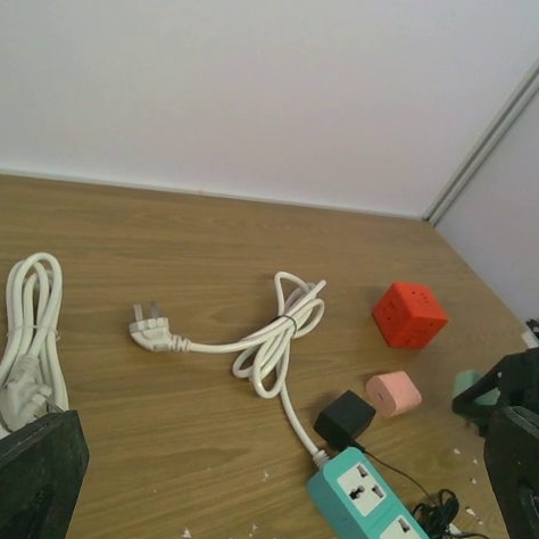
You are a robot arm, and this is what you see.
the small black adapter seen at 347,415 broader than 2.5 cm
True or false?
Answer:
True
The small black adapter seen at 347,415 length (centimetres)? Number only.
Answer:
5.3
please estimate depth for the pink adapter seen at 392,392
In centimetres, please. Number only.
Answer:
45.7
Measure how far the small black adapter seen at 347,415 and the teal power strip seen at 355,499 are from each other. In centimetres, please. Number only.
Answer:
7.8
